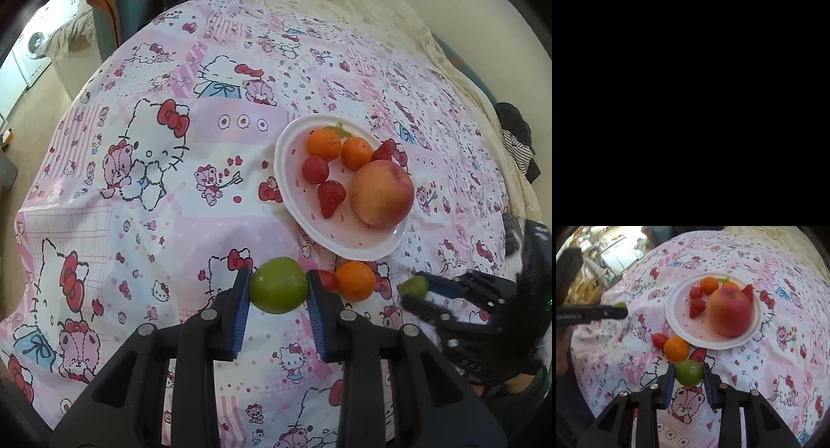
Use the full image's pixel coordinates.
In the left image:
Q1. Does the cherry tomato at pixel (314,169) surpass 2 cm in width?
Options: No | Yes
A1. Yes

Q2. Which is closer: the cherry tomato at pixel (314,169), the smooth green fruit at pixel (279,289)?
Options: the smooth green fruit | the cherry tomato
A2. the smooth green fruit

